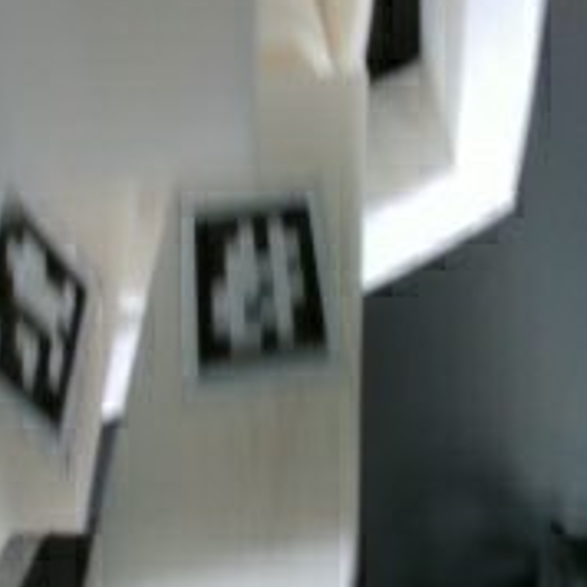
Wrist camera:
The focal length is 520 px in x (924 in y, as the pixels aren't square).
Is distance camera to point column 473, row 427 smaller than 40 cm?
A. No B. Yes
B
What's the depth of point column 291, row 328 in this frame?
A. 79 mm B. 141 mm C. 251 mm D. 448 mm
A
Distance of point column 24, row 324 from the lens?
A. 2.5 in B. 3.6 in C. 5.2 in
B
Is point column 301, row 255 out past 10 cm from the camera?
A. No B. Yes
A
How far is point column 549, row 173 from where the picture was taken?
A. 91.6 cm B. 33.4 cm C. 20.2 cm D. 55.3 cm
C
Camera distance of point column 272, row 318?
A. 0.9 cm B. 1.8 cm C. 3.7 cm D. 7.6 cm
D
